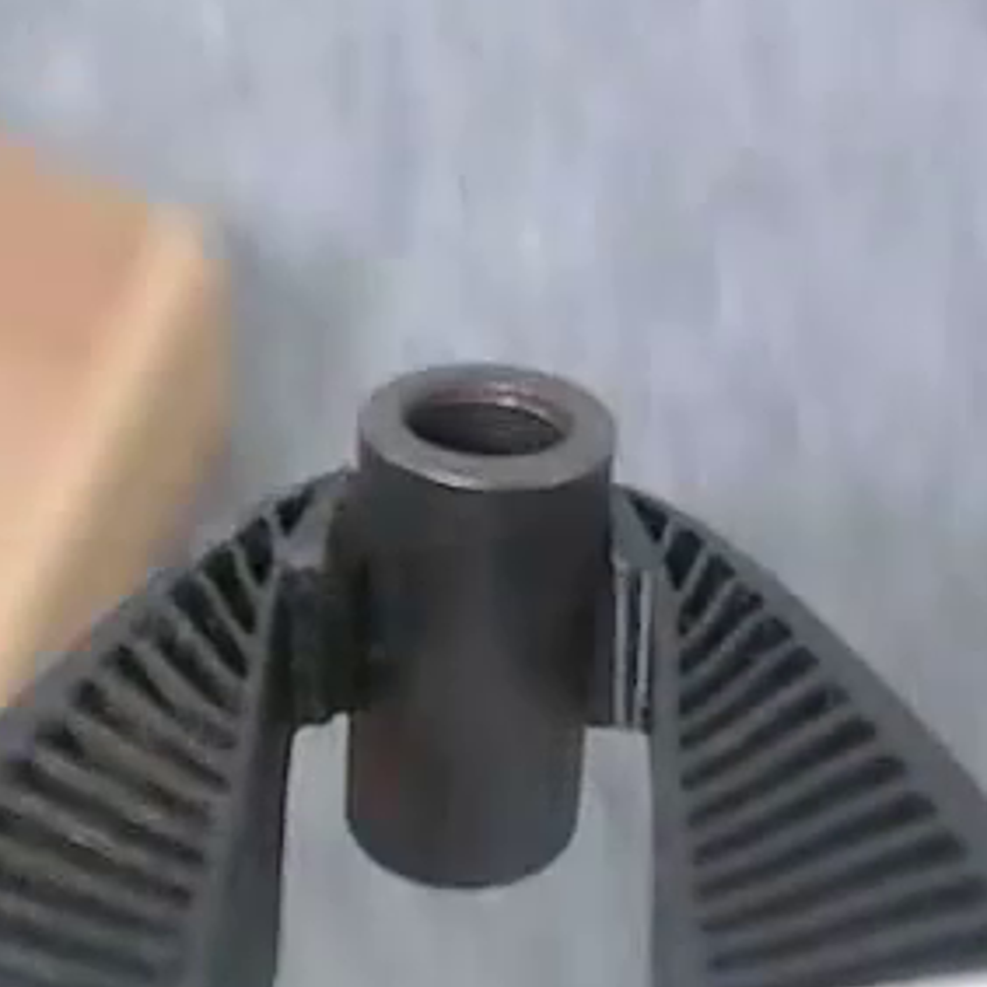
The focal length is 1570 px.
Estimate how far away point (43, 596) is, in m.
0.161
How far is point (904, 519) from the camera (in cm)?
22.2
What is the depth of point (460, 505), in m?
0.105
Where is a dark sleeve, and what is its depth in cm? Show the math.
Pixel: (481, 624)
Edges: (462, 887), (471, 366)
Size in pixels = sqrt((471 - 462)**2 + (887 - 366)**2) = 521 px
True size ~ 3.8 cm
Depth = focal length * true size / size in pixels = 1570 * 3.8 / 521 = 11.5 cm
